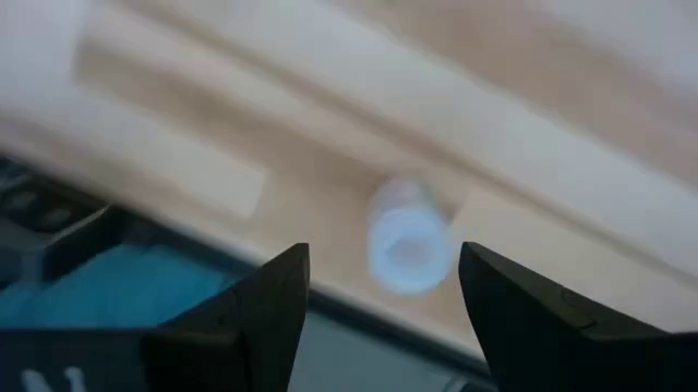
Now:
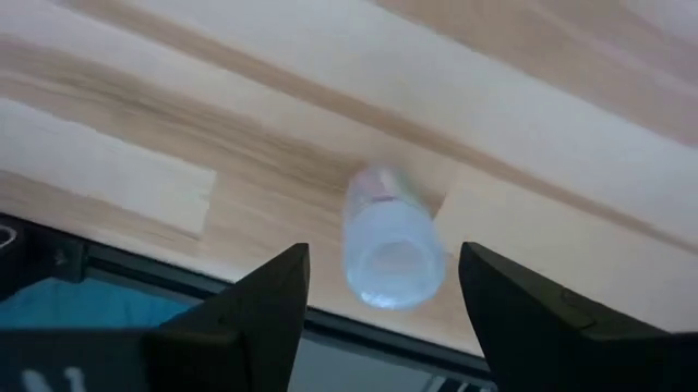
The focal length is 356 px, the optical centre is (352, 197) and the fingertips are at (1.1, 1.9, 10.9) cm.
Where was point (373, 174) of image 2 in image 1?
[399, 183]
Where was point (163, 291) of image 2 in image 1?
[212, 266]
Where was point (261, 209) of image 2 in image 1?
[301, 204]
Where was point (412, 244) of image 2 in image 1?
[427, 238]
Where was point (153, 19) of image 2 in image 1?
[235, 46]
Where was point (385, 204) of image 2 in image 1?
[407, 206]
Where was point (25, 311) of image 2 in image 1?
[99, 273]
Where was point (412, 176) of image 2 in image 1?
[433, 188]
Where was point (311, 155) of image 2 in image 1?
[348, 164]
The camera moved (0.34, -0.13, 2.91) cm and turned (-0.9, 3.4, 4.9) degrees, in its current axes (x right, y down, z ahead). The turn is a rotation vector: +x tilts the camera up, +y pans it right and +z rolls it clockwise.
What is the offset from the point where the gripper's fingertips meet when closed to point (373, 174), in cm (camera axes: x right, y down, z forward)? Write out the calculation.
Match in image 1: (399, 183)
Lens distortion: small
With the camera's turn undone = (399, 183) rotated by (0.9, -3.4, -4.9) degrees = (376, 174)
Disparity in x = 376 - 373 = 3 px, too small to triangulate
Estimated depth ≈ 16.1 cm
Right of the camera = (x - centre x) × depth / focal length = (373 - 352) × 16.1 / 356 = 0.9 cm
Down from the camera = (y - centre y) × depth / focal length = (174 - 197) × 16.1 / 356 = -1.0 cm
Offset = (right, down, depth) - fingertips = (0.9, -1.0, 16.1) - (1.1, 1.9, 10.9) = (-0.2, -2.9, 5.2) cm
Is that point where the fingertips would close? no
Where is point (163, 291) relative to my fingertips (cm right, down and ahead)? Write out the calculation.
Match in image 1: (212, 266)
Lens distortion: small
With the camera's turn undone = (212, 266) rotated by (0.9, -3.4, -4.9) degrees = (194, 275)
Disparity in x = 194 - 163 = 31 px
Pixels from centre = 194 - 352 = -158 px
Depth = (focal length × move right - pixels from centre × move ahead) / disparity = (356 × 0.34 - (-158) × 2.91) / 31 = (121.04 - (-459.78)) / 31 = 580.82 / 31 = 18.7 cm
Right of the camera ≈ -10.1 cm
Down from the camera ≈ 5.0 cm
Offset = (right, down, depth) - fingertips = (-10.1, 5.0, 18.7) - (1.1, 1.9, 10.9) = (-11.2, 3.1, 7.8) cm
Is that point where the fingertips would close? no
